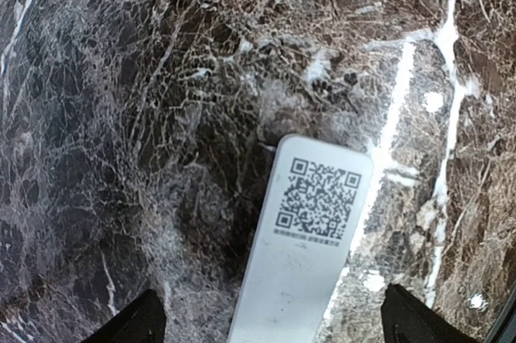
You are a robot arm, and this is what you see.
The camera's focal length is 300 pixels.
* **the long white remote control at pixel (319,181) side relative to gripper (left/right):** right
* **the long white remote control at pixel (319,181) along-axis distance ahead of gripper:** 2.5 centimetres
